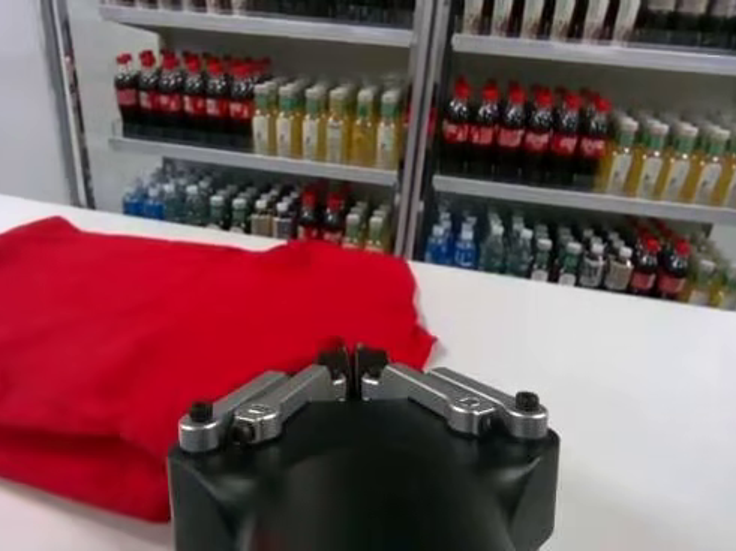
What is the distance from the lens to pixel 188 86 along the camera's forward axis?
143.6 cm

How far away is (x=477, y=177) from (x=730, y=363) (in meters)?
0.968

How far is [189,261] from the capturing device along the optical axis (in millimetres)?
556

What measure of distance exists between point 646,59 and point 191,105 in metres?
1.215

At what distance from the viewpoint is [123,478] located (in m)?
0.298

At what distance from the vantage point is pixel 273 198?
1.608 m

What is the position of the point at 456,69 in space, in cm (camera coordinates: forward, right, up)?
(152.1, 26.9, 62.8)

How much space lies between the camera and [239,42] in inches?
65.35

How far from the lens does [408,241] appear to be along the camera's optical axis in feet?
4.532

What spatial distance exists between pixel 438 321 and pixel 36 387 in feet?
1.132

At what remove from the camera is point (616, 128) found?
1304 millimetres

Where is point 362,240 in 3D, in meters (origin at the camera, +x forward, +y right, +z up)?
(1.519, -0.019, 0.107)

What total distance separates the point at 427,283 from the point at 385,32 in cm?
95.9

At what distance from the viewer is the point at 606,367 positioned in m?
0.449

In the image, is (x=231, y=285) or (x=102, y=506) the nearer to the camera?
(x=102, y=506)

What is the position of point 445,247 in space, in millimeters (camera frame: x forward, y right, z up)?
(1453, 226, 81)

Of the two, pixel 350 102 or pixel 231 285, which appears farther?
pixel 350 102

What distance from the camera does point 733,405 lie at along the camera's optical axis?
41.3 cm

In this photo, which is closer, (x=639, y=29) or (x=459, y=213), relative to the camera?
(x=639, y=29)

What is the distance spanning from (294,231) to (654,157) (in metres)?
1.017

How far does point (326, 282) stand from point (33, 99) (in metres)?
2.296

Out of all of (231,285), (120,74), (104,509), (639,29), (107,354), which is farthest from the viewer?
(120,74)

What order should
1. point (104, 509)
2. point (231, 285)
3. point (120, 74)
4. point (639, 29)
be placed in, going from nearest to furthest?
point (104, 509), point (231, 285), point (639, 29), point (120, 74)
